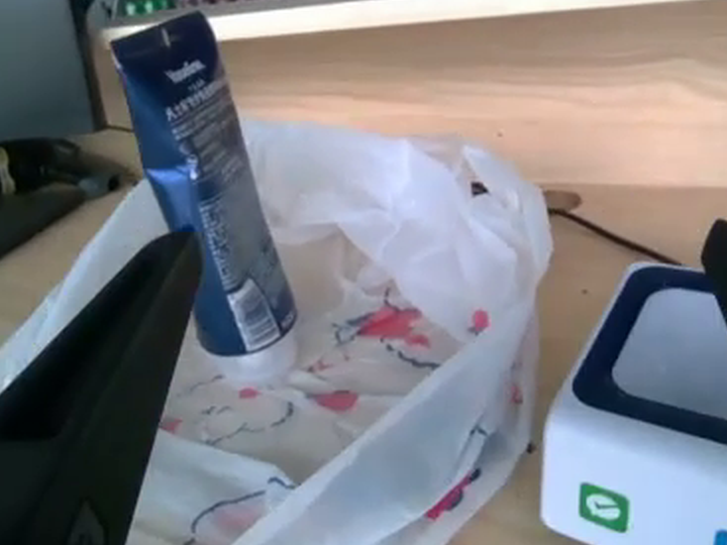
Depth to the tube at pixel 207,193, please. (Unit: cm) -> 31.2 centimetres
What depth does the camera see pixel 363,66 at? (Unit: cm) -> 58.4 centimetres
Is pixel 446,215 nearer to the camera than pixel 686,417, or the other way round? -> pixel 686,417
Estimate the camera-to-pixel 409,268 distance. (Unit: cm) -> 41.6 centimetres
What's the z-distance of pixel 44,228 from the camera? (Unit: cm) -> 67.6 centimetres
